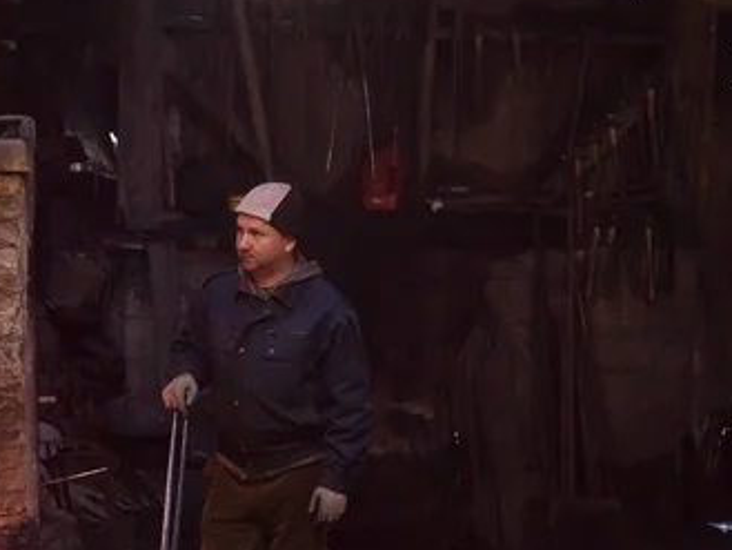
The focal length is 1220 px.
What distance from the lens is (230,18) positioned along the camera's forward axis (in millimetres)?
8670

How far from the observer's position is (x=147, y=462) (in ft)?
28.1

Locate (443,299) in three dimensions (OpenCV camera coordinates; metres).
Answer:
(0.60, 0.19, 9.41)

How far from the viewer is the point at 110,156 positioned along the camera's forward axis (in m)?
8.85

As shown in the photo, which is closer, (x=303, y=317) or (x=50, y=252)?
(x=303, y=317)

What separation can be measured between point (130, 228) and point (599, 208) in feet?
11.8

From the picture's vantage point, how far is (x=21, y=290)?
5453mm

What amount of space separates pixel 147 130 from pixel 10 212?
336 centimetres

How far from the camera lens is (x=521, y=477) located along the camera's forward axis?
9608 millimetres

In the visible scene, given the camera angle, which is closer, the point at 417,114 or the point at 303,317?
the point at 303,317

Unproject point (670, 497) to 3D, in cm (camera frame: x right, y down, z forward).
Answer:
(247, 181, 987)

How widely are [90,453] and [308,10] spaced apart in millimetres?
3540

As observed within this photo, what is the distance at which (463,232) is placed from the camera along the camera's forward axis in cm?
950

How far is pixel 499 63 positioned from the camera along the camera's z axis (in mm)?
9463

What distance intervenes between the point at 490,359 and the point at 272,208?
168 inches

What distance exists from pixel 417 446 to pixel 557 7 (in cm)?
355

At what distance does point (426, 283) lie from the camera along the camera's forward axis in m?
9.36

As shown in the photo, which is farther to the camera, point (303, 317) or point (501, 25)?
point (501, 25)

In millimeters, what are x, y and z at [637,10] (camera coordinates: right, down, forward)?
(2126, -2072, 9688)

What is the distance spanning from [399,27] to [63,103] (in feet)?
8.27

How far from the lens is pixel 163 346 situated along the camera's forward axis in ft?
28.5
